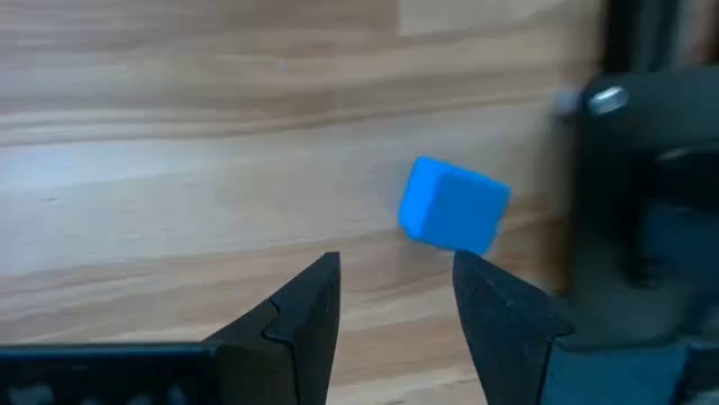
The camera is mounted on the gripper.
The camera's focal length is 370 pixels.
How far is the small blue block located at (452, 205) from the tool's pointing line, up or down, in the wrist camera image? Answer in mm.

3 mm up.

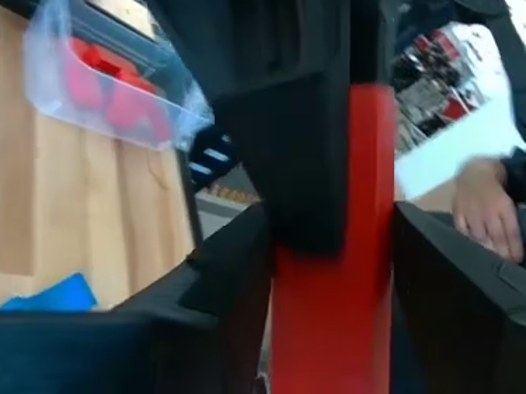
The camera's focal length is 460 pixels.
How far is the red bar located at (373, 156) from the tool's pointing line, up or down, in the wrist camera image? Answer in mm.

22 mm up.

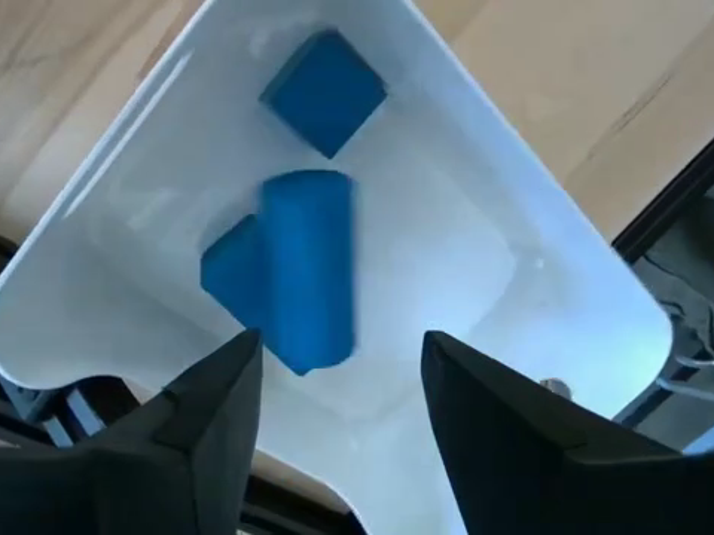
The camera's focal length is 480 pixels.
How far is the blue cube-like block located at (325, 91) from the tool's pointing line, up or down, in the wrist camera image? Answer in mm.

57 mm up.

